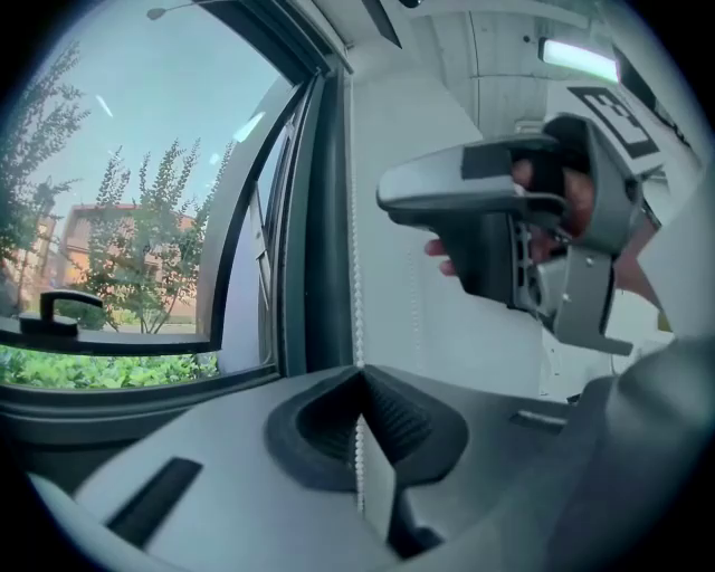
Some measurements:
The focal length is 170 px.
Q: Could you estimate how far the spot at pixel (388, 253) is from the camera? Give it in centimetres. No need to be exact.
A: 22cm
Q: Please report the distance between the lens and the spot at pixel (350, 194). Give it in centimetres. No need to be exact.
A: 26cm
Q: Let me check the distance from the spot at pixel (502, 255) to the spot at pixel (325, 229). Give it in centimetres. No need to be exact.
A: 20cm
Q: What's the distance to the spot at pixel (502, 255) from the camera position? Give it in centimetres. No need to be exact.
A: 10cm
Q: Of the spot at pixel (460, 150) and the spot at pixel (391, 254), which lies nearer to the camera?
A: the spot at pixel (460, 150)
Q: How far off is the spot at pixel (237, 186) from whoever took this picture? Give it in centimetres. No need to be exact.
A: 28cm
